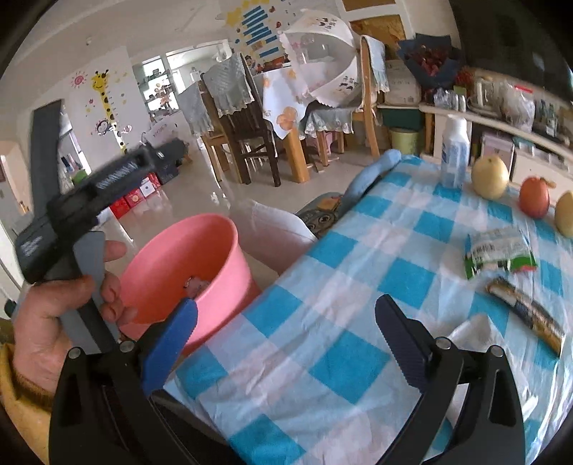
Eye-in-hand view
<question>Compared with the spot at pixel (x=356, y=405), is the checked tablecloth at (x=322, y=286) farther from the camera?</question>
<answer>Yes.</answer>
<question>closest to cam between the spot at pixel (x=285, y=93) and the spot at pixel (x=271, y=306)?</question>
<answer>I'd say the spot at pixel (x=271, y=306).</answer>
